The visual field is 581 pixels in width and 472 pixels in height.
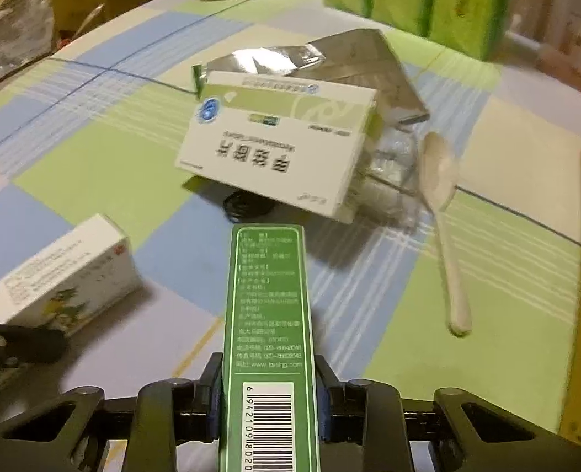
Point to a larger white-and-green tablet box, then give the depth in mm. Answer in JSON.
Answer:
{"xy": [280, 149], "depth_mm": 218}

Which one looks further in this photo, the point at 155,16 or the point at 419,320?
the point at 155,16

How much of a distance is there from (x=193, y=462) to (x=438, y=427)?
117mm

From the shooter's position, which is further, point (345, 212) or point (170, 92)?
point (170, 92)

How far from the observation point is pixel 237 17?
48.5cm

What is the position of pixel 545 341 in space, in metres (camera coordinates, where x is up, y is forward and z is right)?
(-0.057, 0.199, 0.147)

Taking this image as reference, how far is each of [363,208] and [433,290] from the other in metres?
0.069

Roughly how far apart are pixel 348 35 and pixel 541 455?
306mm

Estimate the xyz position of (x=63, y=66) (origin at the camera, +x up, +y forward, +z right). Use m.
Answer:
(0.207, 0.409, -0.264)

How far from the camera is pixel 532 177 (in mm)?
294

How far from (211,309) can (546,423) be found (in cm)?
18.7

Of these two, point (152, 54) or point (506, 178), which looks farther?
point (152, 54)

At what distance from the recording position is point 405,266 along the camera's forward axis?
0.759ft

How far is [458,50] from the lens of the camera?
17.52 inches

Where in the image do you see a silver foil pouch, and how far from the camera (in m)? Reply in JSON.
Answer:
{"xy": [339, 55], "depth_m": 0.282}

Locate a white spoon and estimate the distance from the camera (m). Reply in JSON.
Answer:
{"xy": [444, 214], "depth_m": 0.260}

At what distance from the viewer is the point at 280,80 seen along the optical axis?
0.741 feet

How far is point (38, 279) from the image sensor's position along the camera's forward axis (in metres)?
0.164

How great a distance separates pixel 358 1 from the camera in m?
0.490

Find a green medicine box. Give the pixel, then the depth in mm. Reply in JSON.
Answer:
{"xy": [268, 319], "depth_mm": 126}

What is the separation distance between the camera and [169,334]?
19.6 centimetres
